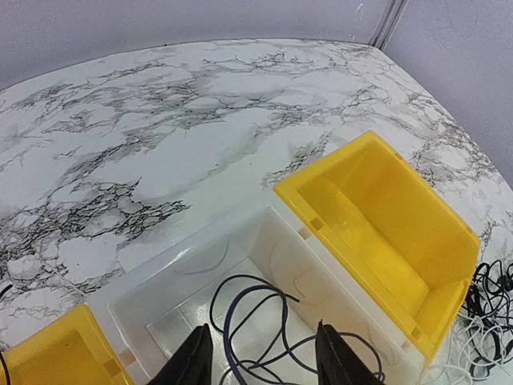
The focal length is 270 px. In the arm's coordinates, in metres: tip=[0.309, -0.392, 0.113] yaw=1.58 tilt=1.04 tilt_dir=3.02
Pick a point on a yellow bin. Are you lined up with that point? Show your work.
Yellow bin: pixel (406, 248)
Spot straight below the gripper: (235, 349)
Gap right in the picture ≈ 0.161 m
Gap up in the picture ≈ 0.084 m
Picture right, in the arm's axes = (cos(yaw), sin(yaw)) = (cos(1.58), sin(1.58)) = (-0.009, 1.000)
Picture up, in the arm's axes = (-sin(yaw), cos(yaw)) = (-1.000, -0.009)
Move = gap right * picture right + gap up * picture up = 0.161 * (-0.009, 1.000) + 0.084 * (-1.000, -0.009) = (-0.085, 0.160) m
New position = tip + move = (0.309, -0.392) + (-0.085, 0.160) = (0.224, -0.232) m
Length of the move = sqrt((-0.085)^2 + 0.160^2) = 0.181 m
Lined up (within 0.02 m)? 0.181 >= 0.02, so no
